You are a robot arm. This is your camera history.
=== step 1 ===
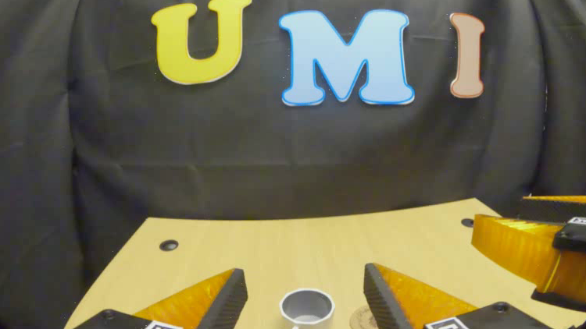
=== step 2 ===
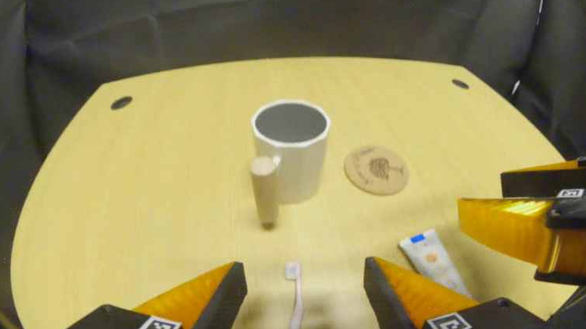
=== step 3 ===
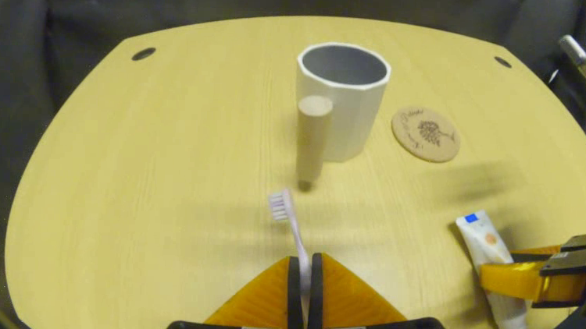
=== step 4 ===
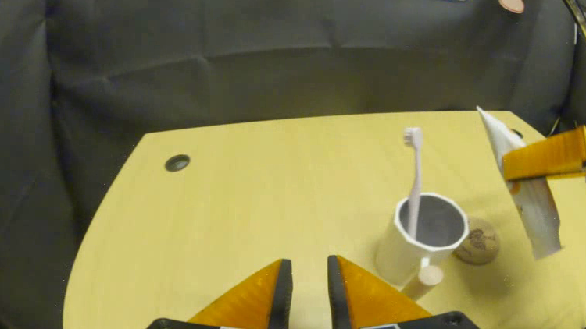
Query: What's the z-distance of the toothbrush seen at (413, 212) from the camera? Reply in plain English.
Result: It's about 240 mm away.
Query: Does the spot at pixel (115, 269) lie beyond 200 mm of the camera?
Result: Yes
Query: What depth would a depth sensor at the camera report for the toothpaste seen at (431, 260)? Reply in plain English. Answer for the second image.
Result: Roughly 229 mm from the viewpoint.
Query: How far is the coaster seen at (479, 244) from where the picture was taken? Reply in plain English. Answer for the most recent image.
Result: 291 mm.
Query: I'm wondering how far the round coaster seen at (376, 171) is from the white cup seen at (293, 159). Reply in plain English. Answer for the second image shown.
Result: Best guess: 151 mm.
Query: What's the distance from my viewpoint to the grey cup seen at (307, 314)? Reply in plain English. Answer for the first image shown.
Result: It's 398 mm away.
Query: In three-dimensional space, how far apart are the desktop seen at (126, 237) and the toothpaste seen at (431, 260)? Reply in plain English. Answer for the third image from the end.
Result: I'd say 365 mm.
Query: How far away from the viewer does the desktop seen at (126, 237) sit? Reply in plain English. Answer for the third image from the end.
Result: Around 251 mm.
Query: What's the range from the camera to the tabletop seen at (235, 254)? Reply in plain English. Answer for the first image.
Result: Approximately 600 mm.
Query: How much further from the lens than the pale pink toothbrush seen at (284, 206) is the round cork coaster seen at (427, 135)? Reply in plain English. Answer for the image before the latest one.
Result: 122 mm farther.
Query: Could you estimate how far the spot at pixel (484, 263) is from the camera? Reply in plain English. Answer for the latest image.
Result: Somewhere near 265 mm.
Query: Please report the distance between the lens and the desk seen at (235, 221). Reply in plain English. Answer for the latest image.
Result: 370 mm from the camera.
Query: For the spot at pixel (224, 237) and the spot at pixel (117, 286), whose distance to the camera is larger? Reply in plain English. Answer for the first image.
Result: I think the spot at pixel (224, 237).
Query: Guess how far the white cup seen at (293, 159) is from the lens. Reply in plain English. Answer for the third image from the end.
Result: Roughly 241 mm from the viewpoint.
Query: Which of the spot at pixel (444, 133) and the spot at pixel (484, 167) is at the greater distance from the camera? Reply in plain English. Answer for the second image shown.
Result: The spot at pixel (444, 133) is further.
